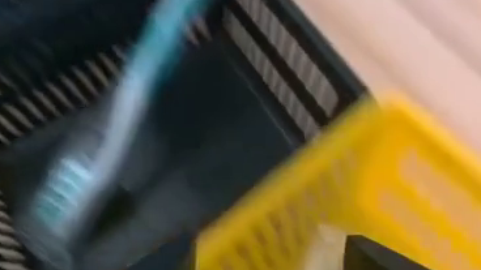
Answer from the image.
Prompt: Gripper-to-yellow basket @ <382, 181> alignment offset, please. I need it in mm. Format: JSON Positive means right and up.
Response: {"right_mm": 40, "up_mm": 2}

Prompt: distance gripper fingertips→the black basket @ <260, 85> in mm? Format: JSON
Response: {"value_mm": 113}

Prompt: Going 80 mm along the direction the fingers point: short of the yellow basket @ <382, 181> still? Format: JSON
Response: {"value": false}

